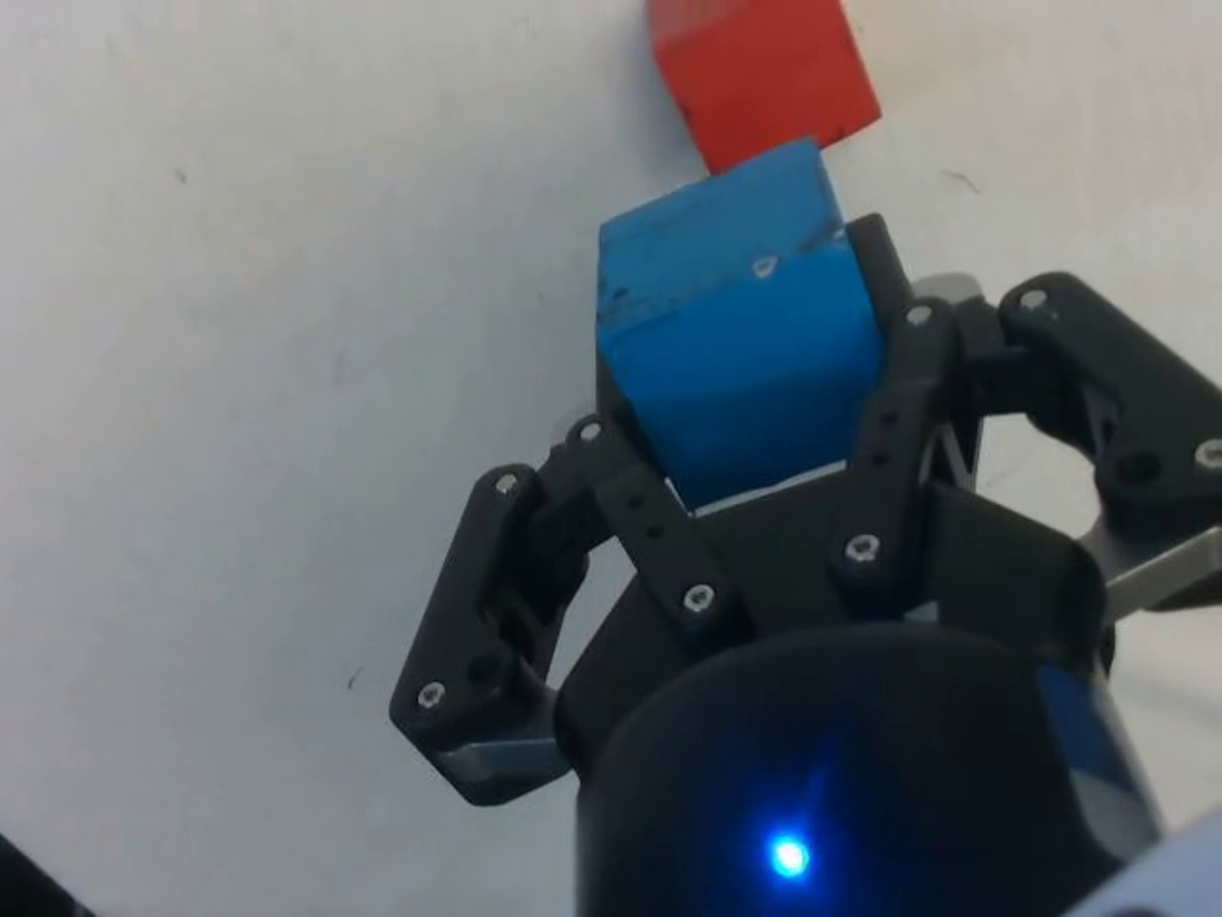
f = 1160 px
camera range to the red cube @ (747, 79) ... 0.317 m
